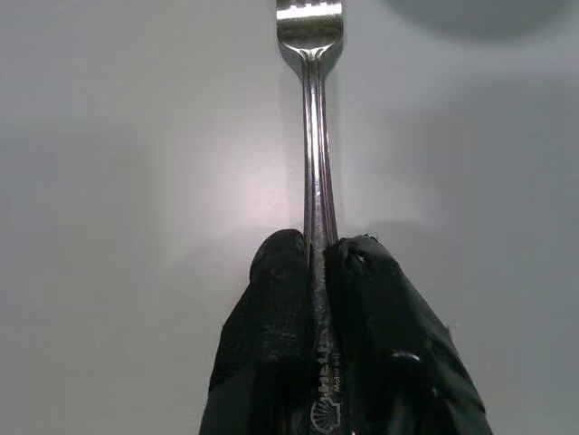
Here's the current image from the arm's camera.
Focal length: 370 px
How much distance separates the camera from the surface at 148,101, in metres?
Maybe 0.120m.
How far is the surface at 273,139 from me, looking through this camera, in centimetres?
Estimated at 11.8cm.
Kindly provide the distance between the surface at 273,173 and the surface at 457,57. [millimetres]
~71mm
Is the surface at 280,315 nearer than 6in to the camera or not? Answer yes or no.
Yes.
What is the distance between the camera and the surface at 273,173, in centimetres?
Approximately 11.6cm.
